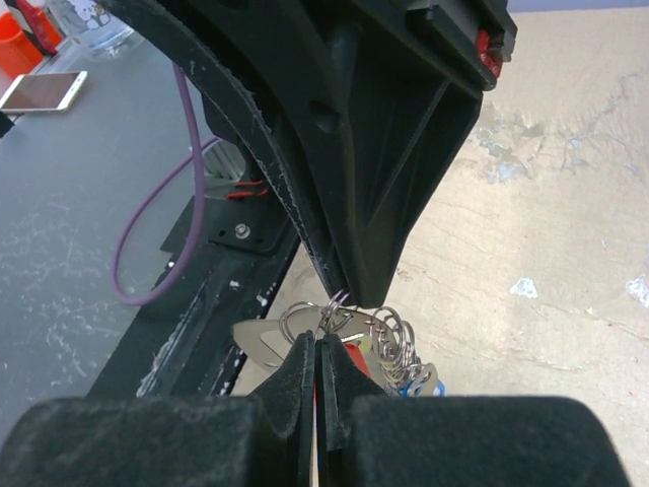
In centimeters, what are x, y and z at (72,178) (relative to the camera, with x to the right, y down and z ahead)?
(-29.5, -7.7, 51.4)

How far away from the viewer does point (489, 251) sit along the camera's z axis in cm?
32.8

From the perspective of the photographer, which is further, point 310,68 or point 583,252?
point 583,252

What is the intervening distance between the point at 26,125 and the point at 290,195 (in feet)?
2.13

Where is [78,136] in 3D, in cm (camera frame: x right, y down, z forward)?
(-31.6, -13.7, 56.3)

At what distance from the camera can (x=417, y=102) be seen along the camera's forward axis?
12.9 centimetres

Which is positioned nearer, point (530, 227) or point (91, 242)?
point (530, 227)

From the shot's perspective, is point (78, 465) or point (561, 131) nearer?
point (78, 465)

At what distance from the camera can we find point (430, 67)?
4.62 inches

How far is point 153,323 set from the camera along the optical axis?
1.198ft

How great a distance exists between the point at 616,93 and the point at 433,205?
193 mm

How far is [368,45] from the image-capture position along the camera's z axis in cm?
11.0

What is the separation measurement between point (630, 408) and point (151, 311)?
0.35 metres

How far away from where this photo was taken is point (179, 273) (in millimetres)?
379

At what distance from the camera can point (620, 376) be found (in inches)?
10.18

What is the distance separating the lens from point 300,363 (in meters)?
0.11

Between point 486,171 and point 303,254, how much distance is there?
0.554 ft
